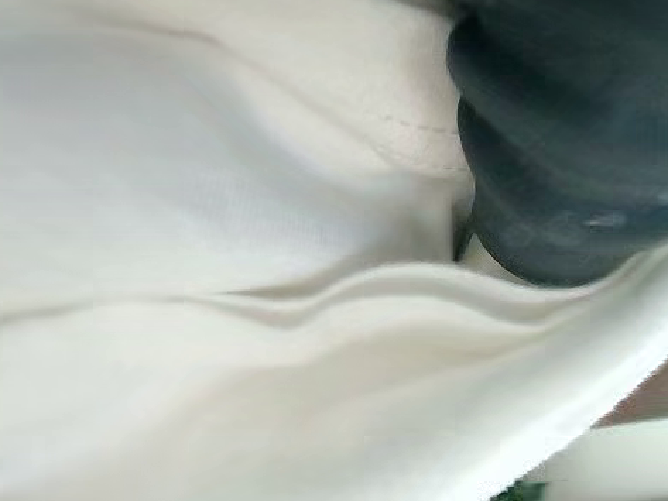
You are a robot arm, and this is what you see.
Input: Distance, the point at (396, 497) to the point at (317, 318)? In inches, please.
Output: My estimate is 1.3 in.
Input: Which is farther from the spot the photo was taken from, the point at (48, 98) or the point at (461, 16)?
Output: The point at (48, 98) is the more distant one.
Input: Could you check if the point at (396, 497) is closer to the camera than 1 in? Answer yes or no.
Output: no
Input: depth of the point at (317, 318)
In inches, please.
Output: I'd estimate 3.2 in.
